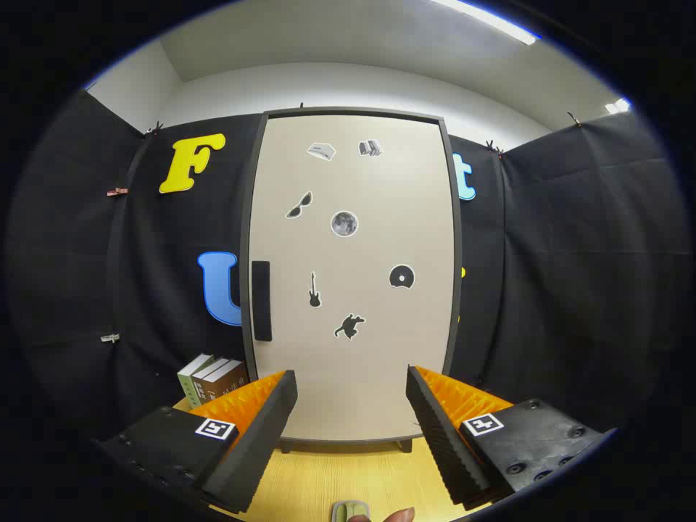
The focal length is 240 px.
Input: Check whether the point at (301, 200) lies at a greater depth than the point at (240, 104).
Output: No.
Input: Which one is closer to the lens, the point at (283, 156) or the point at (226, 293), in this image?
Output: point at (283, 156)
Input: whether the point at (197, 184) is farther from the viewer than the point at (405, 132)
Output: Yes.
Input: Taking depth into account, what's the distance between the cabinet door @ (381, 347) and the point at (283, 156)? (in metres) Digits only.
Output: 0.409
Input: Find the distance between the point at (226, 293) and the point at (240, 104). (in metres) Digits only.
Output: 1.174
Input: Range to the cabinet door @ (381, 347)? (in metres) Digits only.
Output: 0.361
Input: Find the depth of the point at (295, 255). (in metres) Digits only.
Output: 0.366
